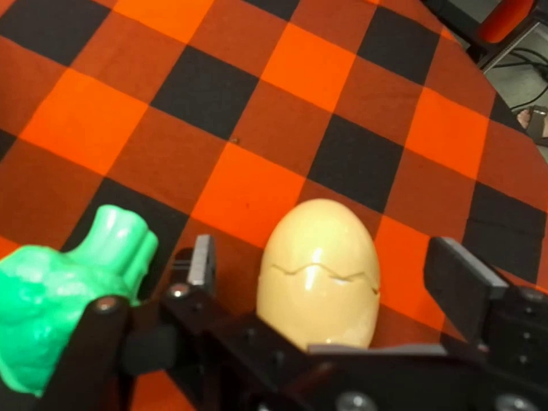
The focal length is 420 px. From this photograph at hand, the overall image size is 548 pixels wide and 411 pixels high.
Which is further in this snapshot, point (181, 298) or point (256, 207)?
point (256, 207)

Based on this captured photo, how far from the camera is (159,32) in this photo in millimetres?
211

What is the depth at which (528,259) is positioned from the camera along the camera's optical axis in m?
0.22

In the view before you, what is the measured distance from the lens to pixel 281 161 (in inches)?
8.08

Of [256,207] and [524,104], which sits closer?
[256,207]

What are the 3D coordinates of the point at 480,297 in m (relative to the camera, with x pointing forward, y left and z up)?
(0.133, -0.062, -0.028)

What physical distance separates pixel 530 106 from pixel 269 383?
60.08 inches

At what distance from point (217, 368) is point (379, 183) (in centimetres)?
14.4

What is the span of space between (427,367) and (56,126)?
0.568ft

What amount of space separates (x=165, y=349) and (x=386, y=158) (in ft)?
0.50

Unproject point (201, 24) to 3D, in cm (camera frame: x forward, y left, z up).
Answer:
(21.9, 3.9, 9.6)

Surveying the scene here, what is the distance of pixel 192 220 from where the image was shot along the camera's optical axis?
185mm

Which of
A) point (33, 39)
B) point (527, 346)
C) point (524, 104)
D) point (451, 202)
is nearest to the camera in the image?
point (527, 346)

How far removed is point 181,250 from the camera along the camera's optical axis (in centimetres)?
17.7

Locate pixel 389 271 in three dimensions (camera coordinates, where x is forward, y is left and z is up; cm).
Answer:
(20.2, -5.4, -3.1)

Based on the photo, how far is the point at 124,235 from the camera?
14.6 cm

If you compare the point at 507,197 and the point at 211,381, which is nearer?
the point at 211,381

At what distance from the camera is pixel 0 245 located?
0.528ft

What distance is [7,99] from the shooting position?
0.18m

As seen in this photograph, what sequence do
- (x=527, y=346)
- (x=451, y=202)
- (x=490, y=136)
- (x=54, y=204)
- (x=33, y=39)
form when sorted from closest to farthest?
(x=527, y=346), (x=54, y=204), (x=33, y=39), (x=451, y=202), (x=490, y=136)

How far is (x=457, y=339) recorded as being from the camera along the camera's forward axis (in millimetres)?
197

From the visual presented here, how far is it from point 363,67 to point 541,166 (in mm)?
112

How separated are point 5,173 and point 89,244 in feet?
0.21
